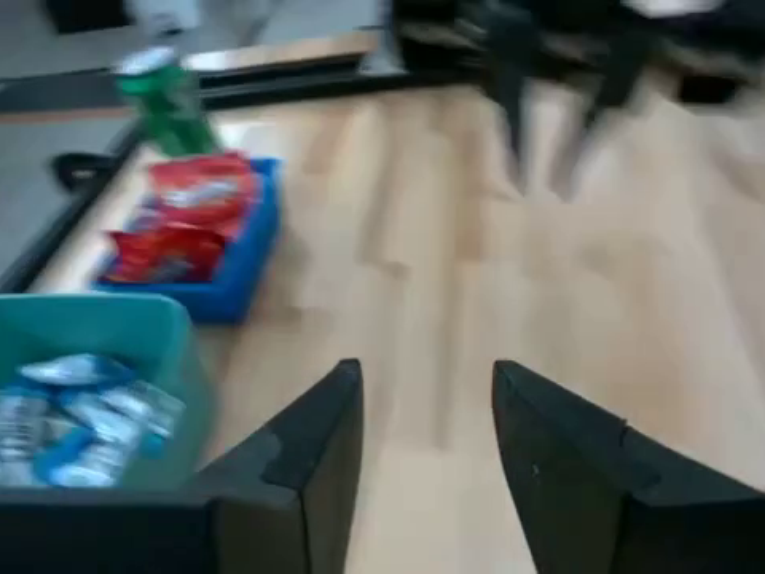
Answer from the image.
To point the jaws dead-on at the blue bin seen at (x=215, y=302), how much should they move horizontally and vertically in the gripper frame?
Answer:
The sideways and vertical offset from the gripper's axis to the blue bin seen at (x=215, y=302) is 131 millimetres to the left and 79 millimetres down.
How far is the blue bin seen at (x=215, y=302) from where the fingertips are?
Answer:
The blue bin seen at (x=215, y=302) is 294 millimetres away.
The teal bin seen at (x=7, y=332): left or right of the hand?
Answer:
left
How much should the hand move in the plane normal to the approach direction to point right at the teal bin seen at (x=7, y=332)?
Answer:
The alignment correction needed for the teal bin seen at (x=7, y=332) in the end effector's frame is 285 millimetres to the left and 100 millimetres down.
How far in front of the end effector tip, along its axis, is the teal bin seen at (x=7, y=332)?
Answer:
243 millimetres ahead.
